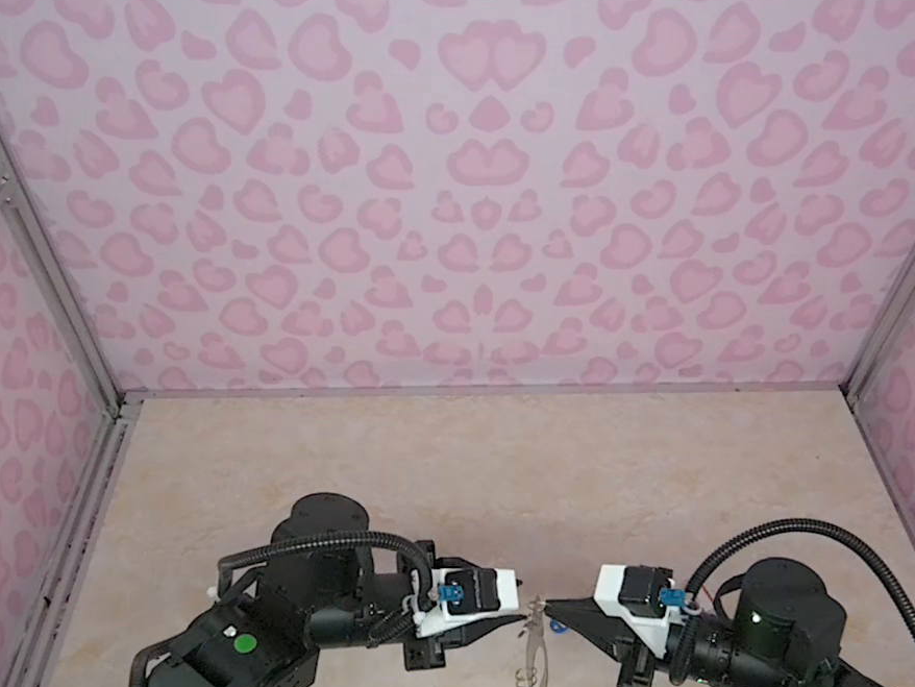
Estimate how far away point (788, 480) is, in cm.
112.5
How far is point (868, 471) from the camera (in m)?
1.135
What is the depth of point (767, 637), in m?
0.571
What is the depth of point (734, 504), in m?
1.091
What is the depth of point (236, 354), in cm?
120.9
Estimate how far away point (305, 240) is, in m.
1.059
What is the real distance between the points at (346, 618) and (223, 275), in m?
0.675
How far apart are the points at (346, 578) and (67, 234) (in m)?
0.747
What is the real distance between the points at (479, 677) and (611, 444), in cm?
41.7
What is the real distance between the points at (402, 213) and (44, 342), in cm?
53.3
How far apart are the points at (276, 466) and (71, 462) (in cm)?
31.3
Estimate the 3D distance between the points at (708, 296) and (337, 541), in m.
0.806
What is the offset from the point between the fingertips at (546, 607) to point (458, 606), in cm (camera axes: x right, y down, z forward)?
-8.1, -2.8, -14.1
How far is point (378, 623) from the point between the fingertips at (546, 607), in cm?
16.9
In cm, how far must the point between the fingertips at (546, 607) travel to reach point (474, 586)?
17.1
